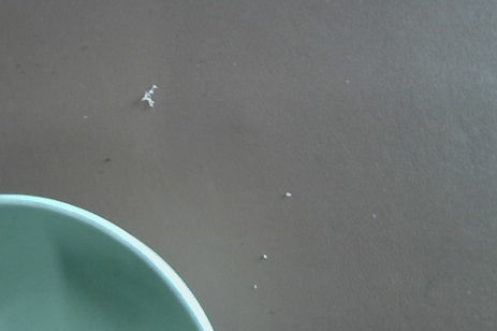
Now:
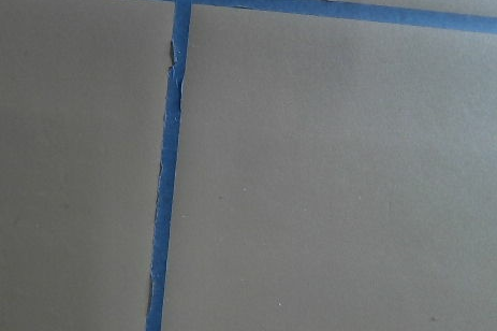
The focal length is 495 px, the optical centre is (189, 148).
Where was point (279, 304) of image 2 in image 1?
out of view
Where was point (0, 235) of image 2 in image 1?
[400, 316]
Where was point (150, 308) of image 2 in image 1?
out of view
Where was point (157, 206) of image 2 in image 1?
out of view
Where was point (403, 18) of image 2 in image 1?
out of view
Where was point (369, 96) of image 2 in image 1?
out of view
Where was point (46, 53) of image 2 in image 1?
out of view
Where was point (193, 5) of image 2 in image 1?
out of view
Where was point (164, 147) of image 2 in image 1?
out of view
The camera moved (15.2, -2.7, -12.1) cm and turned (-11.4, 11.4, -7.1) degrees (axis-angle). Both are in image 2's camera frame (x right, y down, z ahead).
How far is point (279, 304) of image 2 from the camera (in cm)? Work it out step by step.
In image 1: out of view, so can't triangulate
Estimated depth ≈ 32.5 cm
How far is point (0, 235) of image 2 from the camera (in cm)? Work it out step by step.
In image 1: (400, 316)
Lens distortion: small
Corrected for the turn = (400, 316) rotated by (11.4, -11.4, 7.1) degrees = (270, 222)
Disparity in x = 270 - 0 = 270 px
Pixels from centre = 270 - 189 = 81 px
Depth = (focal length · move right - pixels from centre · move ahead) / disparity = (495 · 15.2 - 81 · (-12.1)) / 270 = (7524 - (-980.1)) / 270 = 8504.1 / 270 = 31.5 cm
